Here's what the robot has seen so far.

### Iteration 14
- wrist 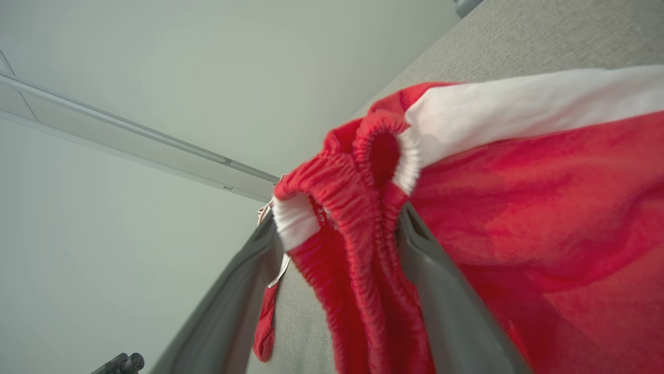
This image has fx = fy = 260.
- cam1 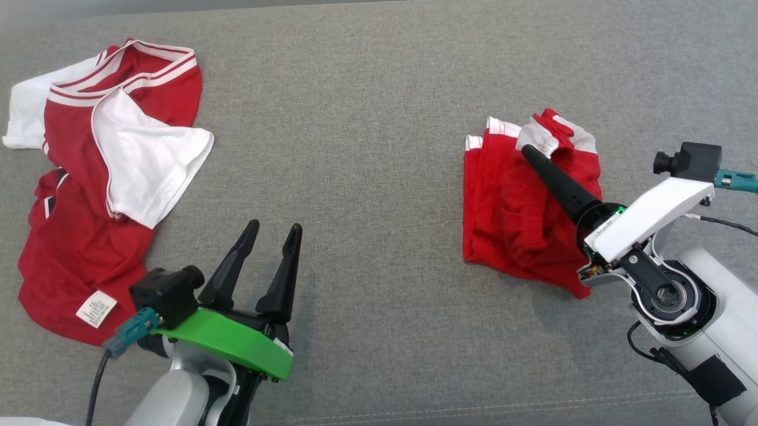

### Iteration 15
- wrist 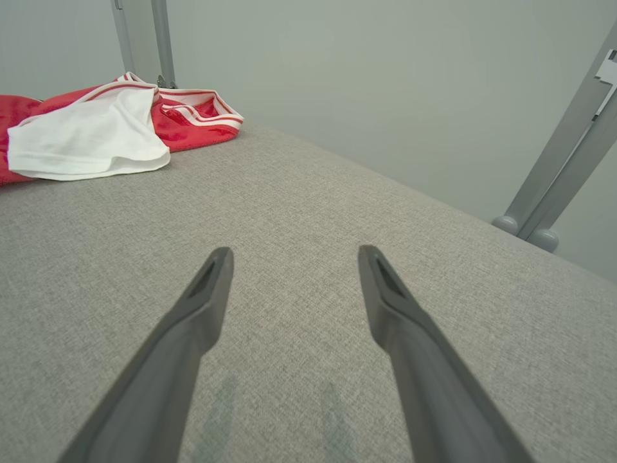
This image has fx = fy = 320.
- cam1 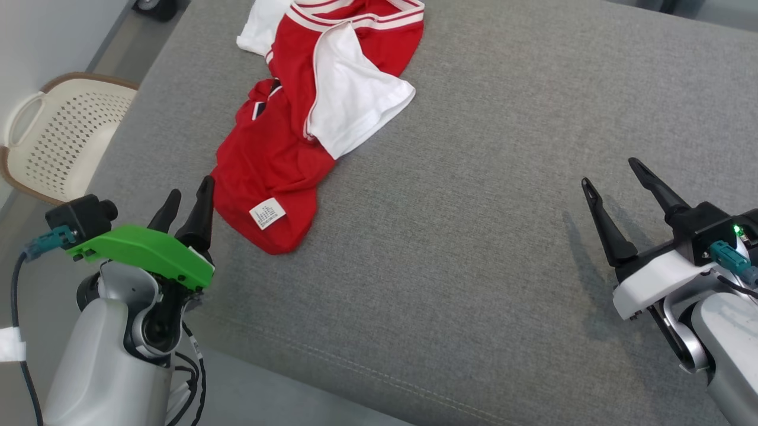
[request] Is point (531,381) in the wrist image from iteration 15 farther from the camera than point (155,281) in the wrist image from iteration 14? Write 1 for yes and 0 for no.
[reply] 0
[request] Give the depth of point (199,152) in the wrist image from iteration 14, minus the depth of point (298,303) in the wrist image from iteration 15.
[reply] 84.1 cm
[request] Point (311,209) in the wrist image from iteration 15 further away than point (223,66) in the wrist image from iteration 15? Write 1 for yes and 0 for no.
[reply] 0
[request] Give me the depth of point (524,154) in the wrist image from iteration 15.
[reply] Approx. 48.3 cm
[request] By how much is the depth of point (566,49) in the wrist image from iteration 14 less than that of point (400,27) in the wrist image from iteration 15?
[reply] 33.9 cm
